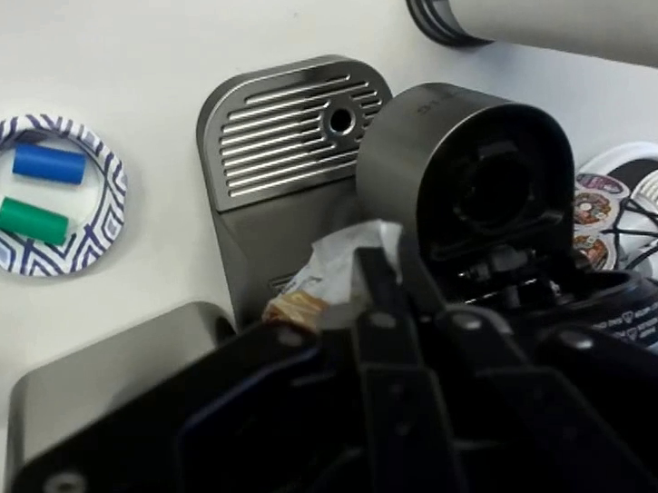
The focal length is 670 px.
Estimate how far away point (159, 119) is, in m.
0.65
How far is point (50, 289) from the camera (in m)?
0.67
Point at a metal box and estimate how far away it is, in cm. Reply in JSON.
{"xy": [112, 380], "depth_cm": 62.8}
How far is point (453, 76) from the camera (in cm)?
72.8
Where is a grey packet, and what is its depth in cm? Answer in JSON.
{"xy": [339, 259], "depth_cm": 17.0}
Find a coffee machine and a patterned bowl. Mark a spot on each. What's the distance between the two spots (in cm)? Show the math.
Coffee machine: at (295, 134), depth ≈ 65.4 cm
Patterned bowl: at (37, 192), depth ≈ 62.7 cm
Gap in the image plane ≈ 25.1 cm
Depth gap = 65.4 - 62.7 = 2.7 cm
Straight-line distance = √(gap in the image plane² + depth gap²) = √(25.1² + 2.7²) = 25.2 cm
